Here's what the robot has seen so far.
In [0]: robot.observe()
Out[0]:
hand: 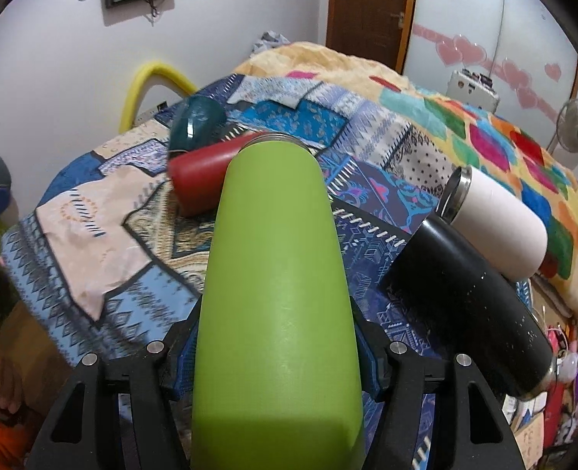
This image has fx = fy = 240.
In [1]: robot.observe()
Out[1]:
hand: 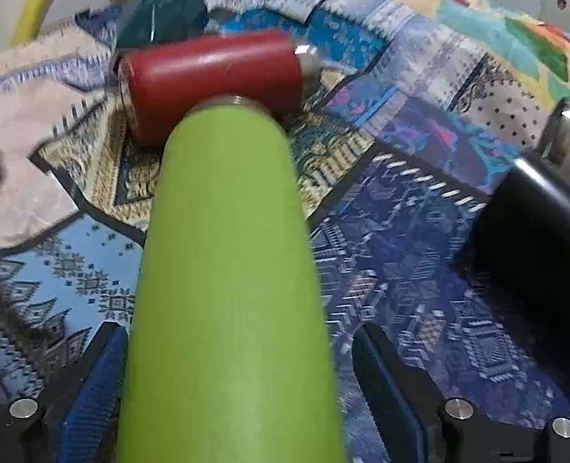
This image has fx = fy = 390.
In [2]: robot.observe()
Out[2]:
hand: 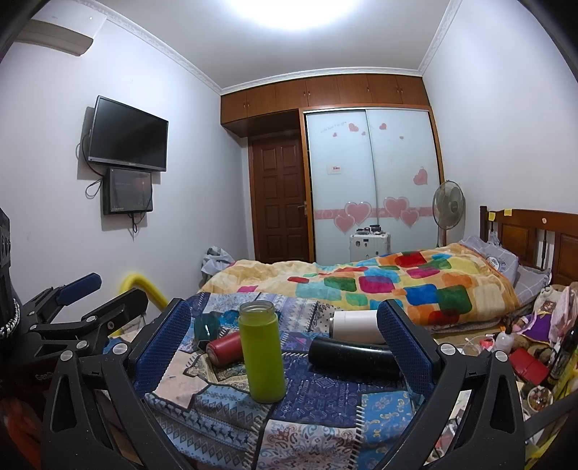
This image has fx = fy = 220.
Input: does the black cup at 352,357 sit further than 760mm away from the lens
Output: No
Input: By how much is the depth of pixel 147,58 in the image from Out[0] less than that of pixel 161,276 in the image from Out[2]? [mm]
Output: 745mm
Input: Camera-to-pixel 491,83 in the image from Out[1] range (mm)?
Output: Roughly 441mm
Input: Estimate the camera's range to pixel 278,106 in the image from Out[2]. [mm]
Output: Roughly 2247mm
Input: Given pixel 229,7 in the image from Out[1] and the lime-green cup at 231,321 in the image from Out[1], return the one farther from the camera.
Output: Pixel 229,7 in the image from Out[1]
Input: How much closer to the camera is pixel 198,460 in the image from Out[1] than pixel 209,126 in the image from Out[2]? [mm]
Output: 2146mm
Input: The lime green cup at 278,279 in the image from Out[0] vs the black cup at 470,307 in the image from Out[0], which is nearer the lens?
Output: The lime green cup
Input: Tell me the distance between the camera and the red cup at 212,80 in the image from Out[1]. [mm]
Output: Roughly 208mm
